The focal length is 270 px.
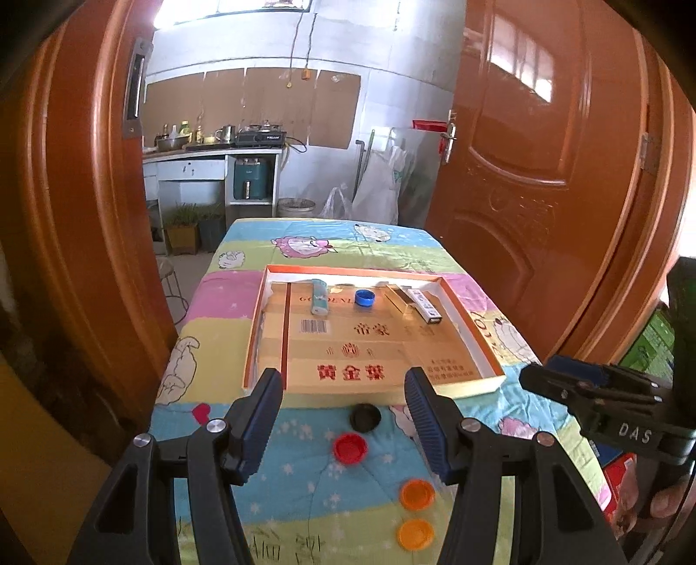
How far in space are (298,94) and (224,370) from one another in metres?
2.096

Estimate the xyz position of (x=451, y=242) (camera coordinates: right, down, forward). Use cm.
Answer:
(42.5, -24.7, 99.9)

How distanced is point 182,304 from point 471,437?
59.82 inches

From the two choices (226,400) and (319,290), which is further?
(319,290)

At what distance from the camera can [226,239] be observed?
533 millimetres

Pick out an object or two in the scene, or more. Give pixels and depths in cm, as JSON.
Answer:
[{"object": "tray", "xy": [474, 330], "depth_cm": 35.0}, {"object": "red cap", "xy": [350, 449], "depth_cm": 21.9}]

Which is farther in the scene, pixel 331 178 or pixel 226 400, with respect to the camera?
pixel 331 178

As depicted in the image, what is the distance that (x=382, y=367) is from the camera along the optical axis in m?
0.307

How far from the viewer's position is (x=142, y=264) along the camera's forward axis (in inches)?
8.13

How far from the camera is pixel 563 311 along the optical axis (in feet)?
1.677

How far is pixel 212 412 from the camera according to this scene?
0.226m

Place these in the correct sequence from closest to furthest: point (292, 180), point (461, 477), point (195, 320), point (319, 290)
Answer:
point (461, 477) → point (195, 320) → point (319, 290) → point (292, 180)

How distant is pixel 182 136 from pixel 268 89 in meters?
0.739

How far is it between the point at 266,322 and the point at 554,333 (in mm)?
683

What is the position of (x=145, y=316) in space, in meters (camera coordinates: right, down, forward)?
(-0.206, 0.013, 0.219)

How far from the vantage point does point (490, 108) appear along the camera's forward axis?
25.21 inches

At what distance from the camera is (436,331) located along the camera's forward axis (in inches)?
14.64

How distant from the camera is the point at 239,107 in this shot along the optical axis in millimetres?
1503
